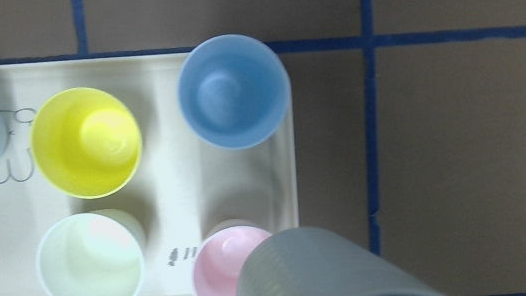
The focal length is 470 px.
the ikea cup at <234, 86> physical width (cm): 7.5
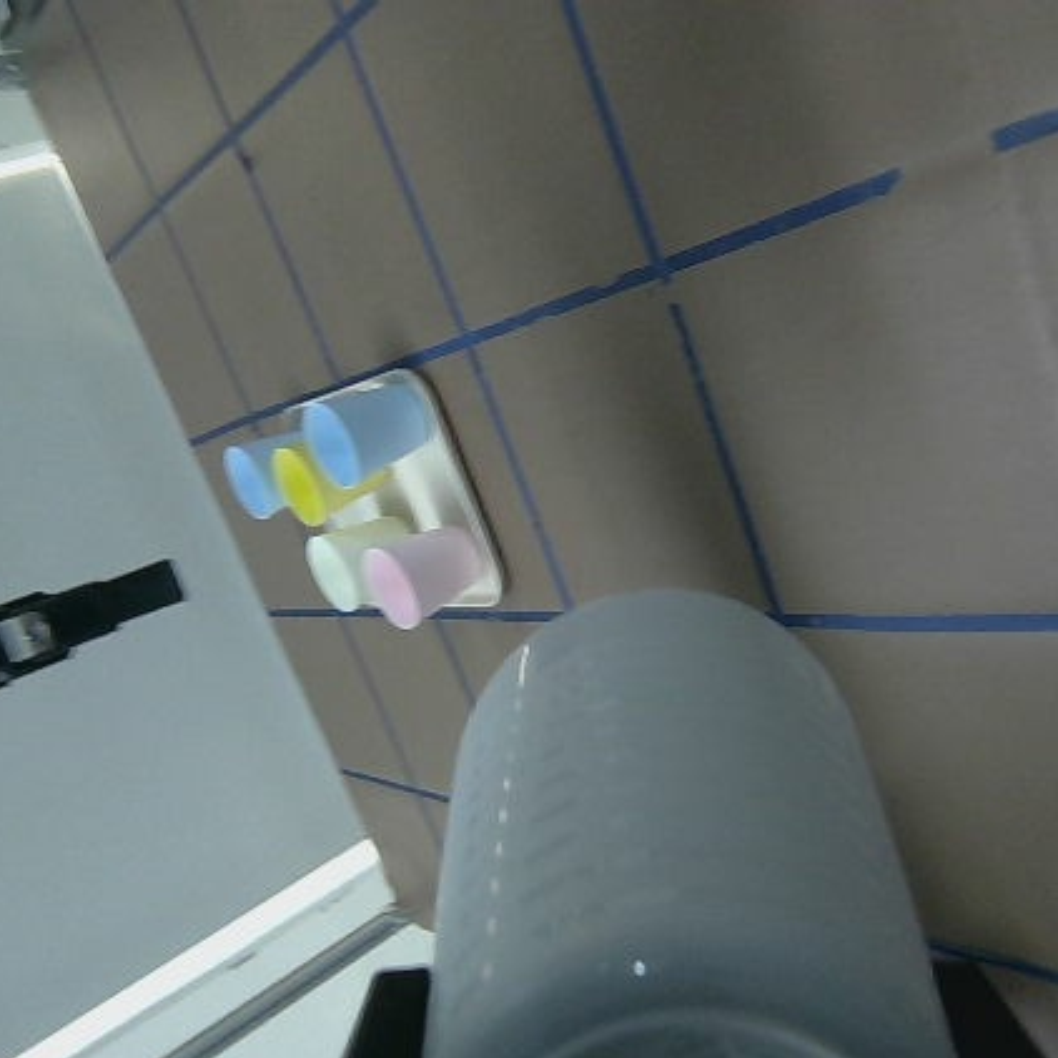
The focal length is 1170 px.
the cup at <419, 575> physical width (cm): 6.5
